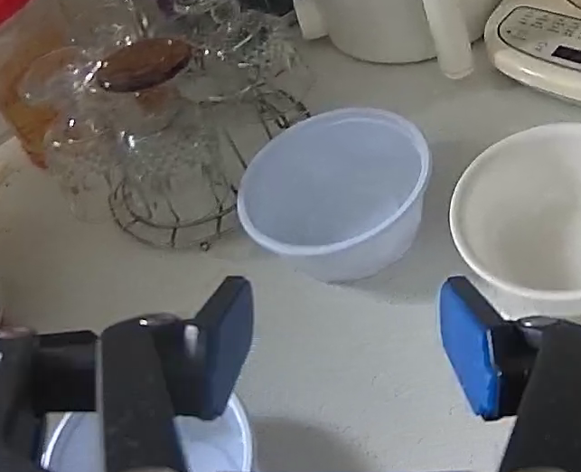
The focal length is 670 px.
### Guess how far the spot at [56, 374] is from the lens.
3.6 inches

### Which one is farther, camera-wise: the spot at [105, 192] or the spot at [357, 203]?
the spot at [105, 192]

### What's the range from the camera to the spot at [40, 72]?
16.3 inches

### Order the spot at [145, 404] and the spot at [357, 291] by distance to the camera: which is closest?
the spot at [145, 404]

### please estimate depth for the spot at [320, 122]
17.0 inches

### I want to know how far the spot at [357, 291] is from the spot at [105, 192].
9.9 inches

